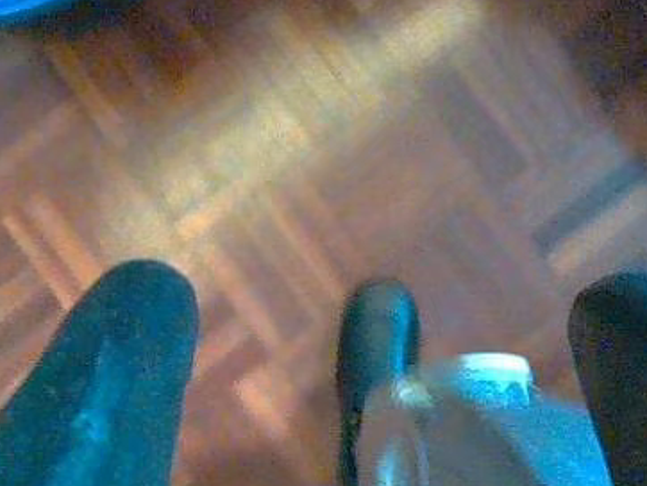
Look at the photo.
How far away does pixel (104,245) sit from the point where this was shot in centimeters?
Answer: Somewhere near 64.3 cm.
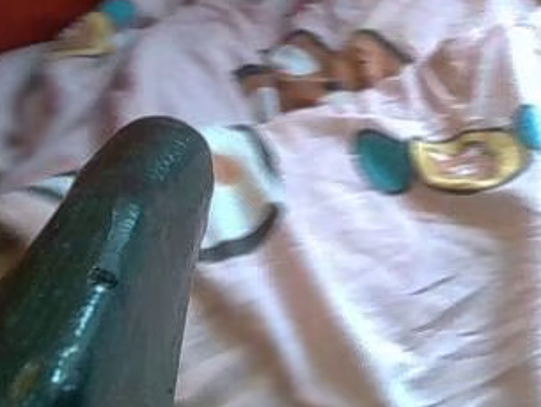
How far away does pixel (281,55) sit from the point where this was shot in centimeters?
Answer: Somewhere near 61.1 cm.
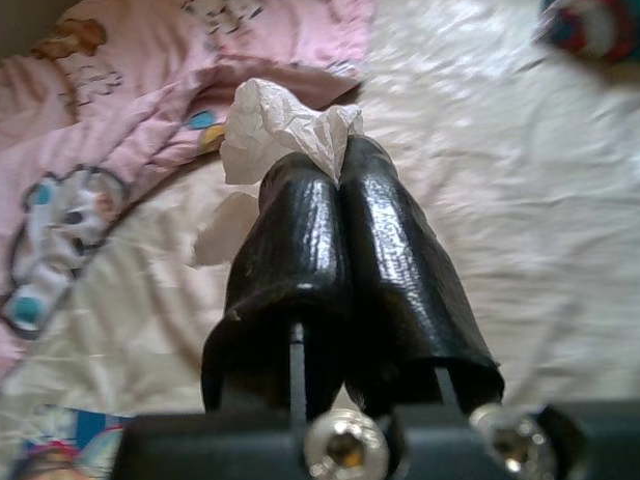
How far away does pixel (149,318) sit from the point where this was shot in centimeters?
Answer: Somewhere near 42.8 cm.
